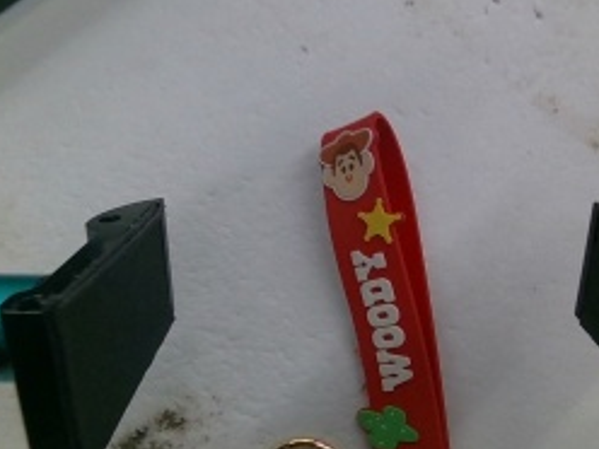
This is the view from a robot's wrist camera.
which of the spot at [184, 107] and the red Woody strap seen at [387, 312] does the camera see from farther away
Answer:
The spot at [184, 107], it's more distant.
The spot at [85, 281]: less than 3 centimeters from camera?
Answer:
No.
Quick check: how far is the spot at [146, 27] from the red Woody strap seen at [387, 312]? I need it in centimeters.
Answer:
Just about 11.3 centimeters.
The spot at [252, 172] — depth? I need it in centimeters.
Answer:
It's about 14.7 centimeters away.
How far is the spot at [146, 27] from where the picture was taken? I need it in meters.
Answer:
Roughly 0.161 meters.
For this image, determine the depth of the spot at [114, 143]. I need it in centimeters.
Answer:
Approximately 15.1 centimeters.
